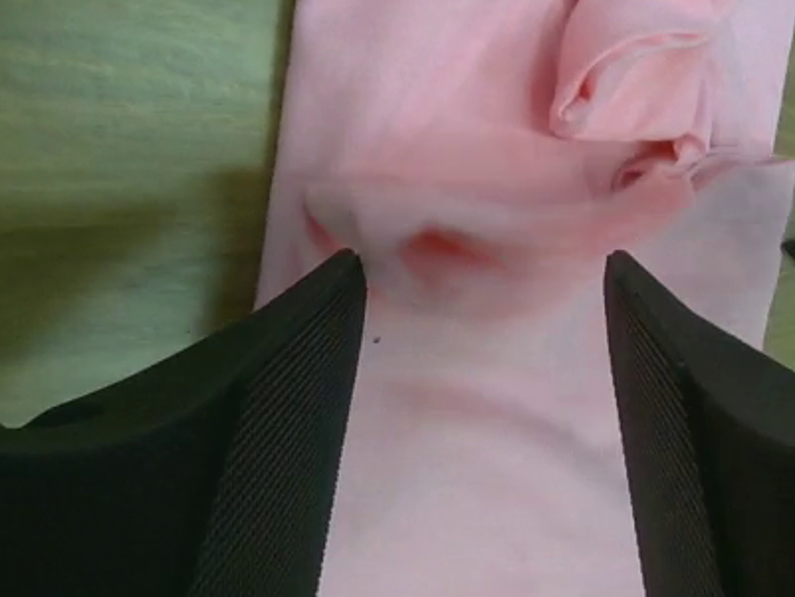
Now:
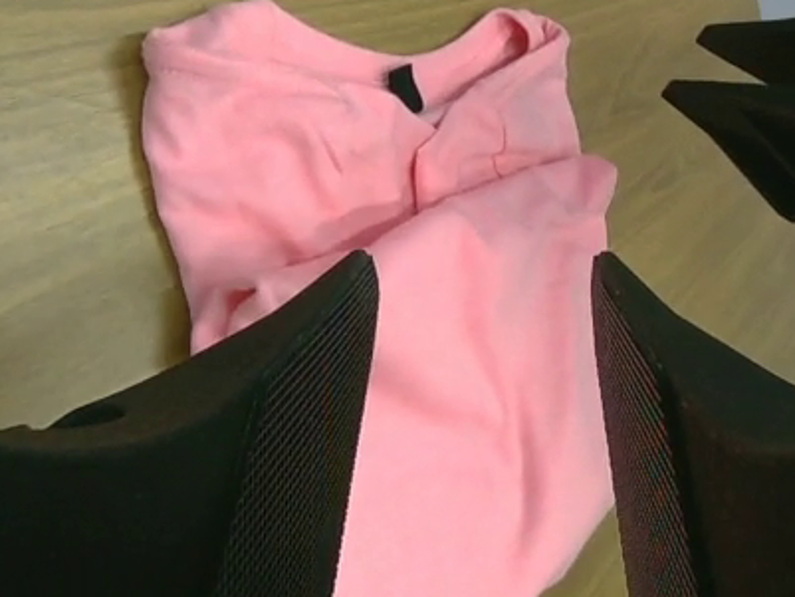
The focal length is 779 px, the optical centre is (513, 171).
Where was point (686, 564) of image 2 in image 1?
on the gripper
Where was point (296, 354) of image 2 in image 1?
on the gripper
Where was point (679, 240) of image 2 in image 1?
out of view
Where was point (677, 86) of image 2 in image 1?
moved
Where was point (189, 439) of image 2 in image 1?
on the gripper
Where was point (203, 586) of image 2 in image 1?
on the gripper
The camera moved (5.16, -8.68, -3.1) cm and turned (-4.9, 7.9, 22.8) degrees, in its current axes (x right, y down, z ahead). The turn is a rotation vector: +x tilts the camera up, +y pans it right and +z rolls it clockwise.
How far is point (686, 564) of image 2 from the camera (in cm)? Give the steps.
Match in image 1: it moves with the camera, so can't triangulate
Depth ≈ 6.8 cm
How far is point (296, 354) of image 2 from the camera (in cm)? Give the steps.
Match in image 1: it moves with the camera, so can't triangulate
Depth ≈ 9.4 cm
